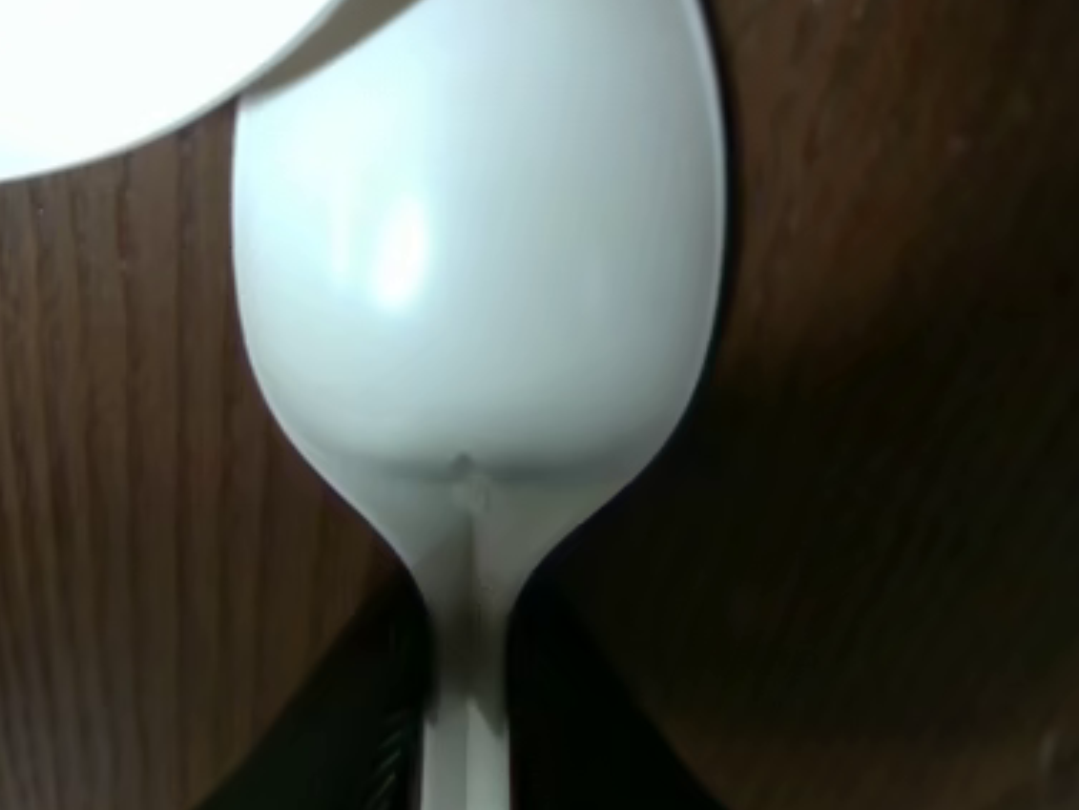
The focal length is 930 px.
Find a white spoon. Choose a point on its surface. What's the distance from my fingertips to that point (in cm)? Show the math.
Where the fingertips would meet: at (443, 637), depth ~ 9.5 cm
White spoon: at (482, 161), depth ~ 6.9 cm
Ahead = object depth - fingertip depth = 6.9 - 9.5 = -2.6 cm
Right of the fingertips ~ 0.3 cm
Down from the fingertips ~ -4.5 cm
Distance = sqrt(ahead**2 + right**2 + down**2) = sqrt((-2.6)**2 + 0.3**2 + (-4.5)**2) = 5.2 cm
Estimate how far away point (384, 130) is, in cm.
6.9
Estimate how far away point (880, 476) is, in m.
0.088
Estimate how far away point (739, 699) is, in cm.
10.5
